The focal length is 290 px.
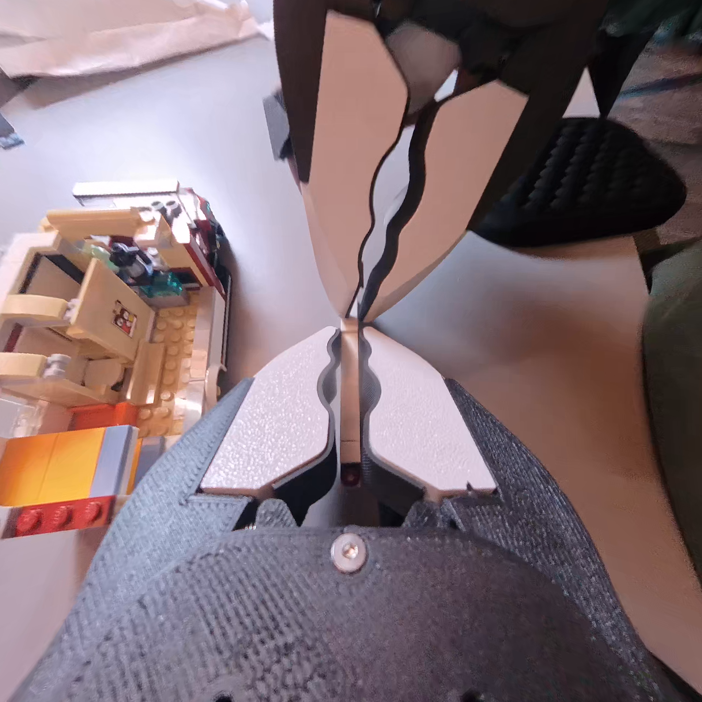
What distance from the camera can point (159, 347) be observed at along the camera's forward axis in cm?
15.0

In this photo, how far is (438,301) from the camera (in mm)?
195

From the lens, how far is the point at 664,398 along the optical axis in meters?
0.158

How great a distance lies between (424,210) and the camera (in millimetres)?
106

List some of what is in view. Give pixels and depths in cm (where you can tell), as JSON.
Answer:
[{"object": "black mesh chair seat", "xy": [588, 182]}, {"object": "grey table", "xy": [190, 125], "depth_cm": 27.4}]

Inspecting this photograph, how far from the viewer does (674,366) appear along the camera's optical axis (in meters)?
0.161

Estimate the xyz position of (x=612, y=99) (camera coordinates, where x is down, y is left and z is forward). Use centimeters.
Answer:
(-64.5, -67.0, 75.5)

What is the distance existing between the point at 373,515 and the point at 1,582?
0.162 meters

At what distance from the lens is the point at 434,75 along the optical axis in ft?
0.345

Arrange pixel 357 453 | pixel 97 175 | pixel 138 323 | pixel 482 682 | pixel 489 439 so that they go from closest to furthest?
pixel 482 682 < pixel 489 439 < pixel 357 453 < pixel 138 323 < pixel 97 175

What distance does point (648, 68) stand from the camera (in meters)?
1.902

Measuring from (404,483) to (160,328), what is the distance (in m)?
0.151

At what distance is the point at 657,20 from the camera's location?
0.188m

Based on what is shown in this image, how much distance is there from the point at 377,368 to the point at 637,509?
0.156 meters

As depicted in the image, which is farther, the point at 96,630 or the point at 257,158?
the point at 257,158

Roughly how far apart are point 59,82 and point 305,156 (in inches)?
16.07

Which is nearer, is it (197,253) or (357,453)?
(357,453)

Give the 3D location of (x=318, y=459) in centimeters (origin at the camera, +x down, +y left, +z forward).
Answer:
(2.6, 0.8, 7.0)
